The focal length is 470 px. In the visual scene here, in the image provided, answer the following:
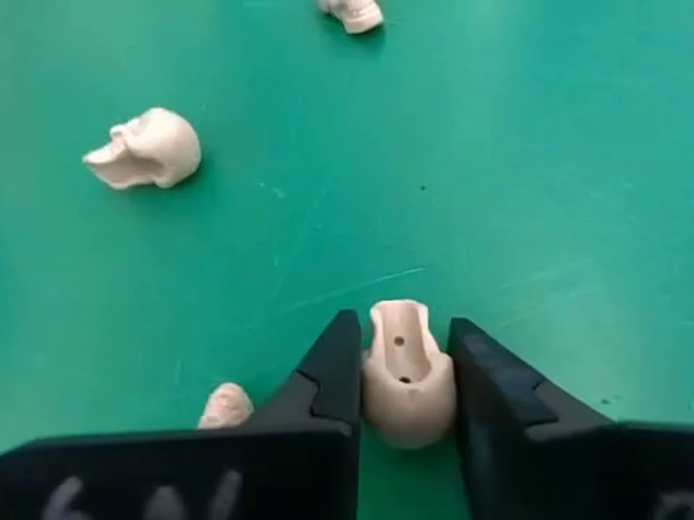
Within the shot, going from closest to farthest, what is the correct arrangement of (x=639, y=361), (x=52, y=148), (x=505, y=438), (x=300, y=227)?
(x=505, y=438) < (x=639, y=361) < (x=300, y=227) < (x=52, y=148)

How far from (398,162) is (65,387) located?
0.10 meters

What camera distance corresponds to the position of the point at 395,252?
115 mm

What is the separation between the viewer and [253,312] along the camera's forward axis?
4.57 inches

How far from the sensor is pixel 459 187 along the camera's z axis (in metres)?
0.12

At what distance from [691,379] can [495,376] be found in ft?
0.17

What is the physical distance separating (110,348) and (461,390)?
0.285ft

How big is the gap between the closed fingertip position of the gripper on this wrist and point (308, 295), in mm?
26

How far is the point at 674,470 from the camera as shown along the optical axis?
3.6 centimetres

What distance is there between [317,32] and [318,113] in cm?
2.9

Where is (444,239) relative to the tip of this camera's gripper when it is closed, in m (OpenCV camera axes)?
(0.009, -0.024, 0.005)

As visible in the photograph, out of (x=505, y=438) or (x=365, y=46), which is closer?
(x=505, y=438)

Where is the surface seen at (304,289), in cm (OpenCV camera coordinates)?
(-1.0, 0.7, 11.6)

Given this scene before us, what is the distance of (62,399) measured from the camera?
0.383ft

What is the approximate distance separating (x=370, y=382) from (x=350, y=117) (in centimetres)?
7.5

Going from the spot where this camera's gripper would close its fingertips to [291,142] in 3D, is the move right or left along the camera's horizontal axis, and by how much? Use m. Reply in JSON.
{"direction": "left", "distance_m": 0.030}

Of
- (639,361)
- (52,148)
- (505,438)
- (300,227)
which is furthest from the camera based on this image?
(52,148)

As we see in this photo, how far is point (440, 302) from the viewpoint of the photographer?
109 mm

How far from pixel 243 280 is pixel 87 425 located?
1.97 inches

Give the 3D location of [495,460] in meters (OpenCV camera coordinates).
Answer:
(0.023, 0.031, 0.071)

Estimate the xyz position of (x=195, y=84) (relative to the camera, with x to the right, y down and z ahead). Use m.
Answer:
(-0.045, -0.053, 0.143)

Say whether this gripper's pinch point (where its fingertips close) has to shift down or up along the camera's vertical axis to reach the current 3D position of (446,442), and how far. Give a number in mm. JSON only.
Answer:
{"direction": "down", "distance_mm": 20}

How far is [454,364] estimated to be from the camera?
0.293 ft

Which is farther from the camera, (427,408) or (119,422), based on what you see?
(119,422)

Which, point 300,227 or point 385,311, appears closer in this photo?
point 385,311

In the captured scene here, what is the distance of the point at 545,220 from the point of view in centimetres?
11.1

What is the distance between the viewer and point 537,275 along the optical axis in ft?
0.35
